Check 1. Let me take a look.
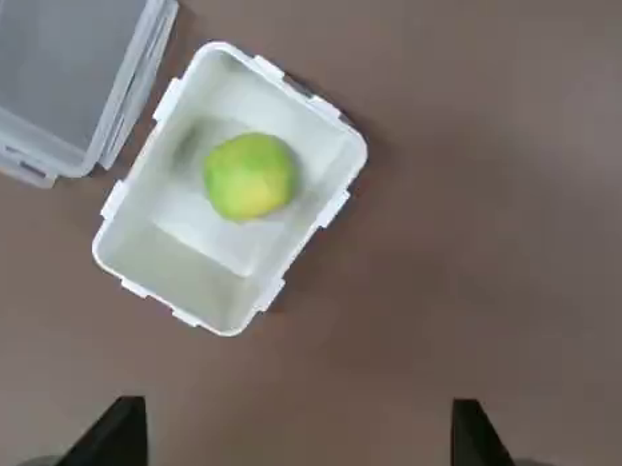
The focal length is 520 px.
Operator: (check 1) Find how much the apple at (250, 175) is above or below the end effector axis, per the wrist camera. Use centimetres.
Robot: up by 6.7
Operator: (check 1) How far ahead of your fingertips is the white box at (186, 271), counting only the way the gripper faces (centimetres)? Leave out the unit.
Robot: 34.8
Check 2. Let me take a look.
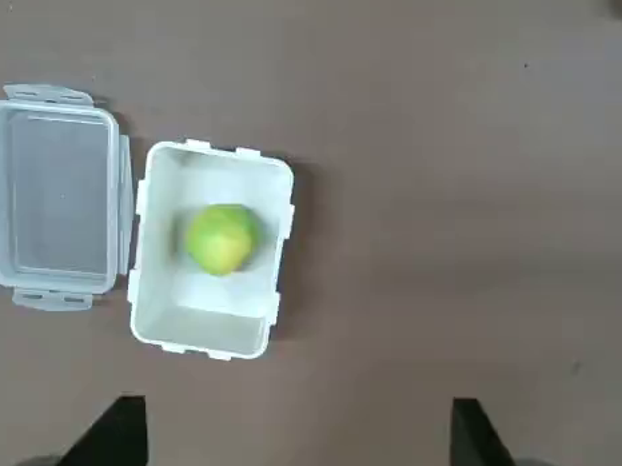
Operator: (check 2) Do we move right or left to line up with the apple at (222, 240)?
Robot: left
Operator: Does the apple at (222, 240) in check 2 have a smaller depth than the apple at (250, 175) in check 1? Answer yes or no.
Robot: No.
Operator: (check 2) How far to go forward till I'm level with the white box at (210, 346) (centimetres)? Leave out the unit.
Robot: 39.9
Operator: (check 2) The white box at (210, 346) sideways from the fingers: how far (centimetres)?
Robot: left by 13.0
